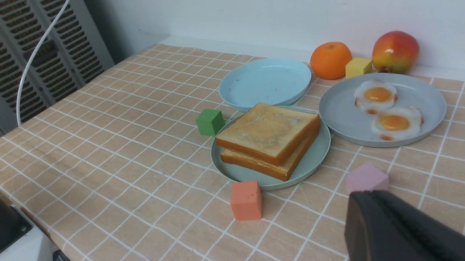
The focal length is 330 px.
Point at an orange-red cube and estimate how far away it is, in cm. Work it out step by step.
Position in the image: (246, 195)
Edge pixels: (244, 181), (247, 219)
Apparent span = √((247 - 244)² + (219 - 181)²) = 38 px
Actual span ≈ 4.9 cm
Depth = focal length · actual span / apparent span = 330 · 4.9 / 38 = 42.6 cm
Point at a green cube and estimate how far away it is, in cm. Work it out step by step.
Position in the image: (210, 120)
Edge pixels: (195, 120), (224, 124)
Apparent span = √((224 - 195)² + (124 - 120)²) = 29 px
Actual span ≈ 5.3 cm
Depth = focal length · actual span / apparent span = 330 · 5.3 / 29 = 60.3 cm
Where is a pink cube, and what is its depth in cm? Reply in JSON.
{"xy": [367, 178], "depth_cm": 39.8}
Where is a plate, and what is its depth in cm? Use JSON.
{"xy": [346, 120], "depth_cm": 53.9}
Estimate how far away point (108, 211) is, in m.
0.496
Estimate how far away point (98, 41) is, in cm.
110.1
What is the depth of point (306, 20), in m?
0.702
